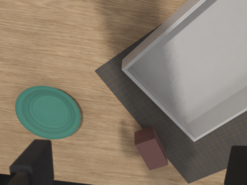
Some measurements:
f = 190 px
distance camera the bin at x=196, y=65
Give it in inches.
14.5

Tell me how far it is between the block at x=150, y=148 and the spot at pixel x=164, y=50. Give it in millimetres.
218

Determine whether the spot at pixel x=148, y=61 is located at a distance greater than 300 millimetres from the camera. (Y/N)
Y

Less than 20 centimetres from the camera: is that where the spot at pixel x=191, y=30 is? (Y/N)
N

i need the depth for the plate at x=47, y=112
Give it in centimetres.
43.1

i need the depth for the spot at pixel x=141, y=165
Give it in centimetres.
51.2

